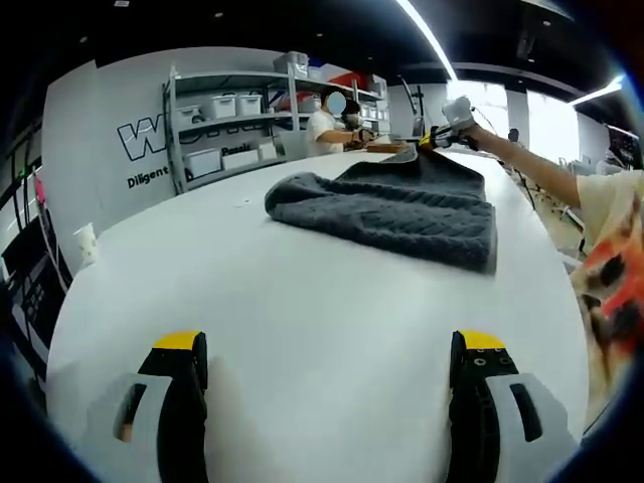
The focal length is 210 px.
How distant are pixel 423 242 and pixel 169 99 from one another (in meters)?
2.767

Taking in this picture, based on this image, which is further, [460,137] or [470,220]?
[460,137]

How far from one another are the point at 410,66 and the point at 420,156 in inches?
211.60

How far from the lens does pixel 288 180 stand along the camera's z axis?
0.325 meters

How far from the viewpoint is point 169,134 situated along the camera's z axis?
5.532 ft

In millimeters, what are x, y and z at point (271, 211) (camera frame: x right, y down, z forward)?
(-86, -46, 325)

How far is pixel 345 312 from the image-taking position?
14.9 centimetres

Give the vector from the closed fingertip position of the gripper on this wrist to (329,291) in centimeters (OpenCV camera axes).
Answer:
(0.5, -1.0, 4.7)

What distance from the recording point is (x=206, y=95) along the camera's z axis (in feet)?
6.159

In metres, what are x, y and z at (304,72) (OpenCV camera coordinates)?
(-0.304, -2.344, 2.285)

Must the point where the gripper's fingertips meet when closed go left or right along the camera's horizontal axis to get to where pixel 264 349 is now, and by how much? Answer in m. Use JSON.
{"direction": "left", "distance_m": 0.038}

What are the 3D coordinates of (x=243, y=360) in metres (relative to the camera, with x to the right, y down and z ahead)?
(-0.053, 0.077, 0.114)

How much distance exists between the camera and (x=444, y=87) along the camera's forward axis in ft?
13.376

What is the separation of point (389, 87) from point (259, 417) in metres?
6.977

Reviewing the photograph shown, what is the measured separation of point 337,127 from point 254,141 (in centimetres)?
154.6

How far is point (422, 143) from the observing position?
0.477 meters

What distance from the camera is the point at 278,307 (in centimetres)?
15.9

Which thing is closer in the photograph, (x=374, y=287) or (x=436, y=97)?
(x=374, y=287)

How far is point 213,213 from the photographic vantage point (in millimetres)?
414

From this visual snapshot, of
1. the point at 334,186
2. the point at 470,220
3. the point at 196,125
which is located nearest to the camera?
the point at 470,220

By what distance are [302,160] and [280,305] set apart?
3.896 ft

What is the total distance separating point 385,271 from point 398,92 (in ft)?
21.922

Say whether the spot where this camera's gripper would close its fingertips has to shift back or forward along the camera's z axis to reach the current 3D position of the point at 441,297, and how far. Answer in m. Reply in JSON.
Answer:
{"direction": "forward", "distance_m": 0.023}

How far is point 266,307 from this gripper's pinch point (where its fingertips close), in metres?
0.057

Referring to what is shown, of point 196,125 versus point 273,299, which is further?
point 196,125

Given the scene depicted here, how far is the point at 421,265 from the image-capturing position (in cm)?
18.9

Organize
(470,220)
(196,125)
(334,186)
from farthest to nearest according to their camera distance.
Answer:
(196,125)
(334,186)
(470,220)
